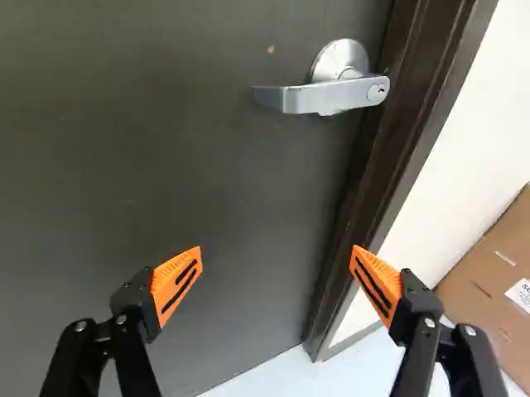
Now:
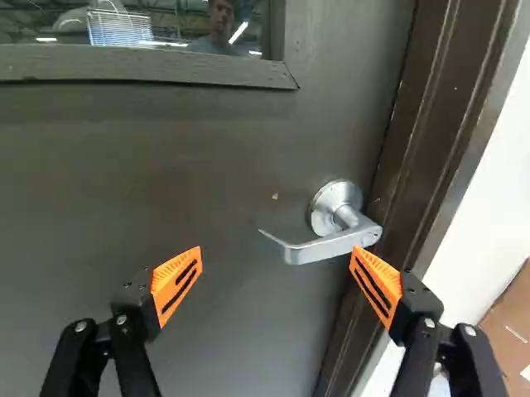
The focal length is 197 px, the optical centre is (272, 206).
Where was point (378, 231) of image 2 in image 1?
[386, 84]
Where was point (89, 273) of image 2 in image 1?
[73, 121]
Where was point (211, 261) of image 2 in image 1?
[205, 128]
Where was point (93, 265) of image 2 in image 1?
[76, 110]
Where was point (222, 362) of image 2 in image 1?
[225, 255]
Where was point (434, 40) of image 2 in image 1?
out of view
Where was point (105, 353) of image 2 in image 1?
on the gripper
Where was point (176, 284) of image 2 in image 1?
on the gripper
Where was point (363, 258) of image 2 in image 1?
on the gripper
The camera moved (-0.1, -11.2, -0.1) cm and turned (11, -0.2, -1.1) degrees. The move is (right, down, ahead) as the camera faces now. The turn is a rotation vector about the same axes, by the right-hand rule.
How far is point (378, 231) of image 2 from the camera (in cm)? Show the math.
Same point in image 1: (386, 84)
Lens distortion: small
With the camera's turn undone = (386, 84) rotated by (-11, 0.2, 1.1) degrees = (378, 133)
Disparity in y = 133 - 231 = -98 px
Pixels from centre = 133 - 206 = -73 px
Depth = (focal length * move down - pixels from centre * move ahead) / disparity = (197 * (-11.2) - (-73) * (-0.1)) / (-98) = (-2206.4 - 7.3) / (-98) = -2213.7 / (-98) = 22.6 cm
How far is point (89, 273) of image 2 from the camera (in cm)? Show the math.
Same point in image 1: (73, 121)
Lens distortion: too large to triangulate
Depth ≈ 18.9 cm
